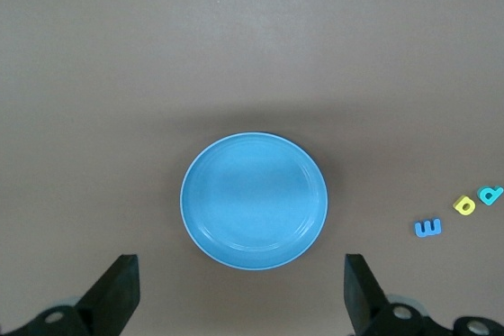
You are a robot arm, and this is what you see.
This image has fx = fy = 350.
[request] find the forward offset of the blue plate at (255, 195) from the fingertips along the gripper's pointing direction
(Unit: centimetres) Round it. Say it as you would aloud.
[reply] Thirty-two centimetres
